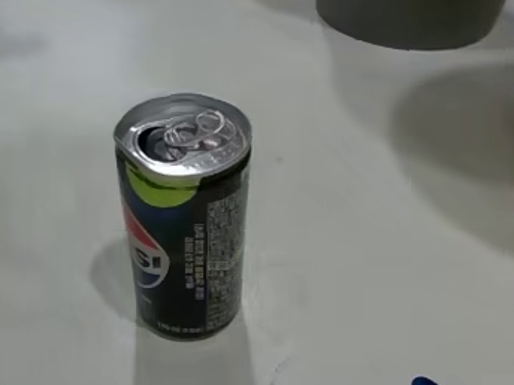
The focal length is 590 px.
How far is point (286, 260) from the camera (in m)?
0.308
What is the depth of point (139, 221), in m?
0.225
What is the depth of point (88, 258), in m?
0.309
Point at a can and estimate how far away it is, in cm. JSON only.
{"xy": [183, 179], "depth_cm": 20.4}
